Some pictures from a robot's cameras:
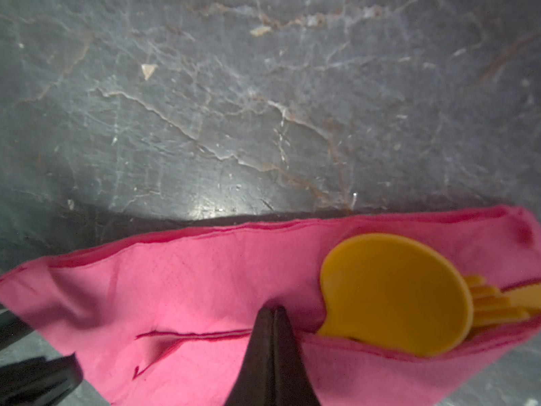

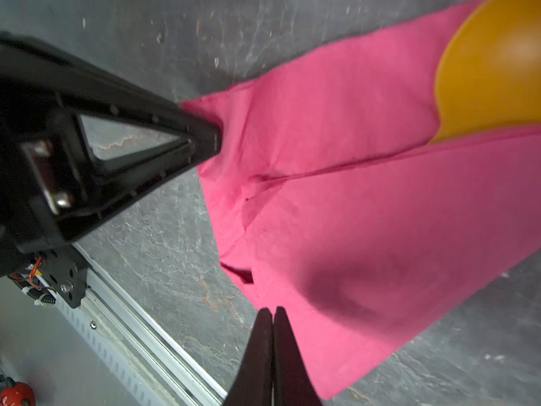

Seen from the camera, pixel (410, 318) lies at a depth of 3.9 inches.
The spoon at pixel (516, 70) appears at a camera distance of 2.8 inches.
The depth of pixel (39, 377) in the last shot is 16.5 inches.
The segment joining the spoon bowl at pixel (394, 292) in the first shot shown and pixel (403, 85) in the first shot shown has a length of 2.4 inches.
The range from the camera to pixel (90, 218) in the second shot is 3.9 inches.
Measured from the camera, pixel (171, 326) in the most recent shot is 8.1 inches away.
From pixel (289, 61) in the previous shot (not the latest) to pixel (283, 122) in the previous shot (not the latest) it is 0.7 inches.
